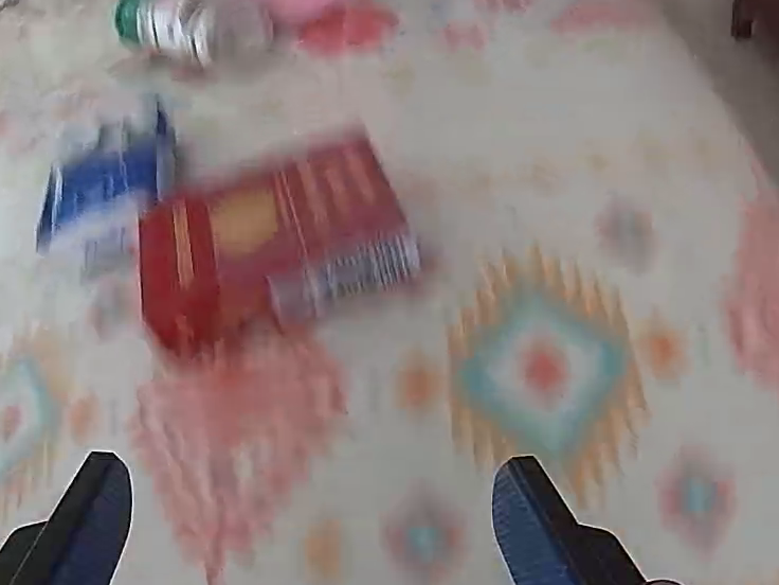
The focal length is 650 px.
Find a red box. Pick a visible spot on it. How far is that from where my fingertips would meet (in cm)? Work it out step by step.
Where the fingertips would meet: pixel (315, 471), depth ≈ 12.9 cm
Red box: pixel (289, 237), depth ≈ 19.7 cm
Ahead = object depth - fingertip depth = 19.7 - 12.9 = 6.8 cm
Right of the fingertips ≈ -0.7 cm
Down from the fingertips ≈ -5.3 cm
Total distance = sqrt(ahead^2 + right^2 + down^2) = sqrt(6.8^2 + (-0.7)^2 + (-5.3)^2) = 8.6 cm
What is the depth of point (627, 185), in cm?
20.1
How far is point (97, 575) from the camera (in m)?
0.093
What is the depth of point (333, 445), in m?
0.178
